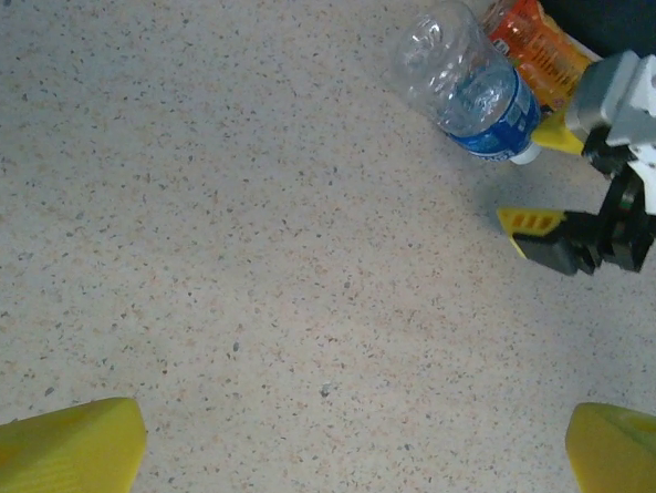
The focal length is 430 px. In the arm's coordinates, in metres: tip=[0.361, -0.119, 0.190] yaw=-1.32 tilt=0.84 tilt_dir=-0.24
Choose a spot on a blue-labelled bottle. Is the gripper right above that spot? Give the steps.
Blue-labelled bottle: at (471, 83)
Going straight down, the gripper lands at: (212, 389)
Offset right in the image: about 0.148 m
Offset up in the image: about 0.208 m
Image right, in the arm's axes = (cos(yaw), sin(yaw)) = (cos(-1.32), sin(-1.32)) = (0.248, -0.969)
Image up, in the arm's axes = (-sin(yaw), cos(yaw)) = (0.969, 0.248)
Move = offset right * image right + offset up * image up = 0.148 * (0.248, -0.969) + 0.208 * (0.969, 0.248) = (0.238, -0.092) m
New position = tip + move = (0.361, -0.119) + (0.238, -0.092) = (0.599, -0.211) m
Length of the move = sqrt(0.238^2 + (-0.092)^2) = 0.255 m
Lined up (within 0.02 m)? 0.255 >= 0.02, so no
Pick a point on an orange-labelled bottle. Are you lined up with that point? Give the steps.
Orange-labelled bottle: at (535, 47)
Going straight down, the gripper lands at: (212, 389)
Offset right in the image: about 0.228 m
Offset up in the image: about 0.273 m
Image right, in the arm's axes = (cos(yaw), sin(yaw)) = (cos(-1.32), sin(-1.32)) = (0.248, -0.969)
Image up, in the arm's axes = (-sin(yaw), cos(yaw)) = (0.969, 0.248)
Move = offset right * image right + offset up * image up = 0.228 * (0.248, -0.969) + 0.273 * (0.969, 0.248) = (0.321, -0.153) m
New position = tip + move = (0.361, -0.119) + (0.321, -0.153) = (0.682, -0.272) m
Length of the move = sqrt(0.321^2 + (-0.153)^2) = 0.356 m
Lined up (within 0.02 m)? 0.356 >= 0.02, so no
